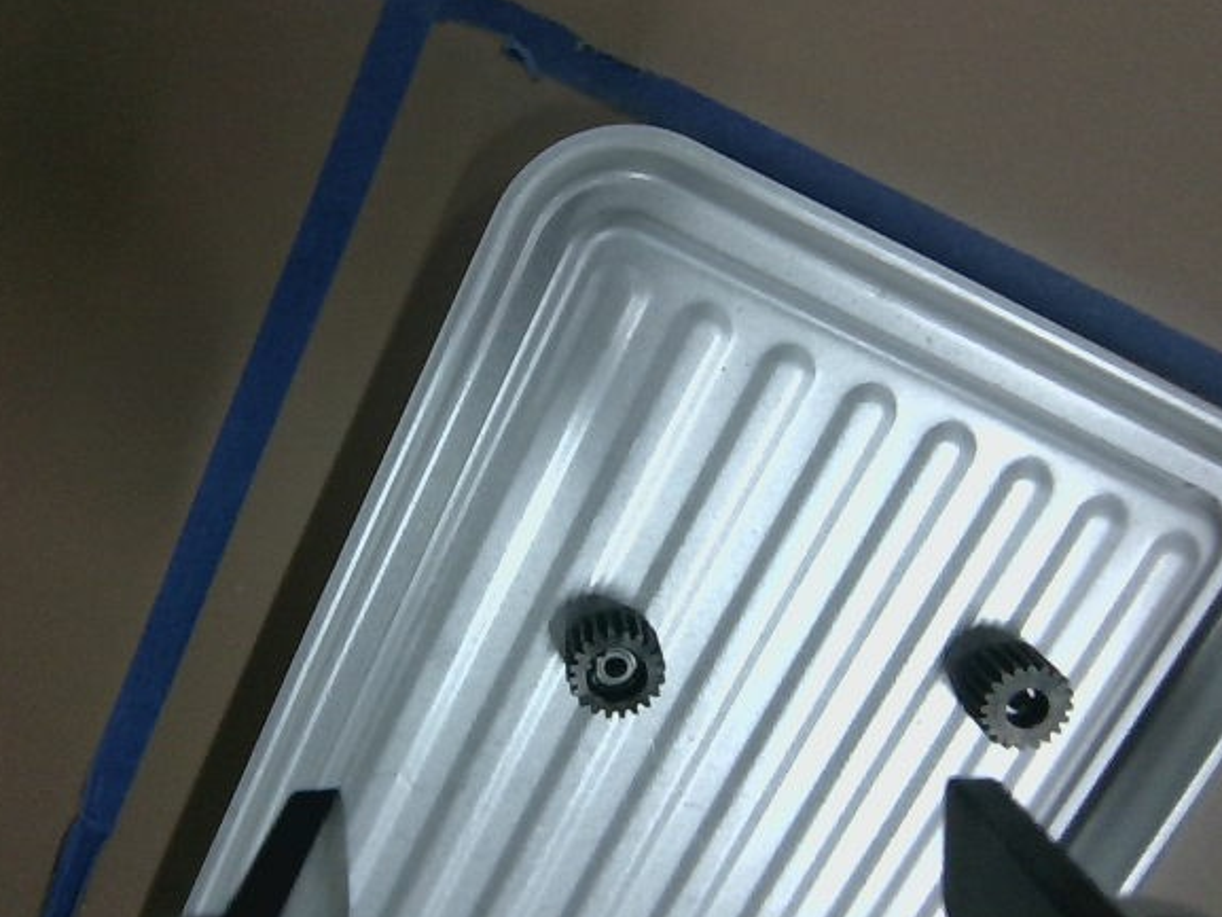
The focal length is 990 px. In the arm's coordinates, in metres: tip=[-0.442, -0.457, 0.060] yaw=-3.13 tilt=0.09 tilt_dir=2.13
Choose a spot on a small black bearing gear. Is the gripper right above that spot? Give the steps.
Small black bearing gear: pixel (615, 663)
Going straight down, the gripper lands at: (608, 666)
Gap right in the picture ≈ 0.002 m
Gap up in the picture ≈ -0.001 m
Picture right, in the arm's axes = (cos(yaw), sin(yaw)) = (cos(-3.13), sin(-3.13)) = (-1.000, -0.012)
Picture up, in the arm's axes = (-sin(yaw), cos(yaw)) = (0.012, -1.000)
Move = gap right * picture right + gap up * picture up = 0.002 * (-1.000, -0.012) + (-0.001) * (0.012, -1.000) = (-0.002, 0.001) m
New position = tip + move = (-0.442, -0.457) + (-0.002, 0.001) = (-0.444, -0.456) m
Length of the move = sqrt((-0.002)^2 + 0.001^2) = 0.002 m
Lined up (within 0.02 m)? 0.002 < 0.02, so yes
